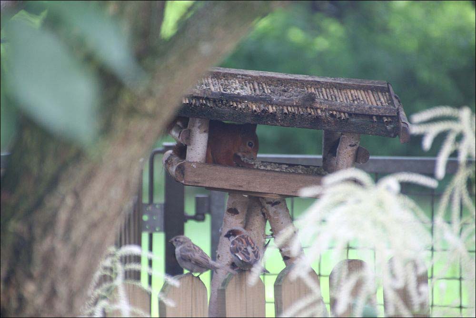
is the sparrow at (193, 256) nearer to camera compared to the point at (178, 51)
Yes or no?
No.
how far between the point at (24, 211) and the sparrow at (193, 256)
Straight line: 0.6 meters.
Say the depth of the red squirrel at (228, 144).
Depth: 1.4 meters.
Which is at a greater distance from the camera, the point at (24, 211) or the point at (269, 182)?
That's the point at (269, 182).
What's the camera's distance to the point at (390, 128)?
Close to 1.4 meters.
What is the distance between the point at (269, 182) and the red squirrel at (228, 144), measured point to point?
That's roughly 0.1 meters.
